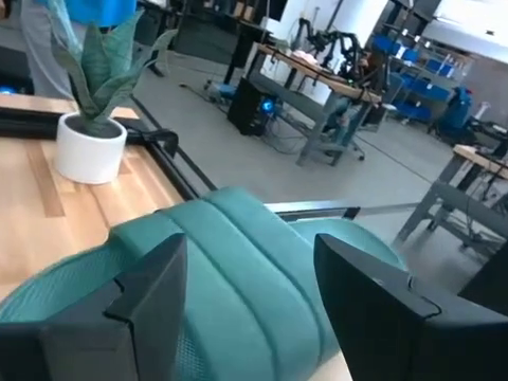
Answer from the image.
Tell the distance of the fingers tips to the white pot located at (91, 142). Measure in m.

0.426 m.

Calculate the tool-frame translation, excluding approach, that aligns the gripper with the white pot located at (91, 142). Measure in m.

0.199 m to the left; 0.054 m down.

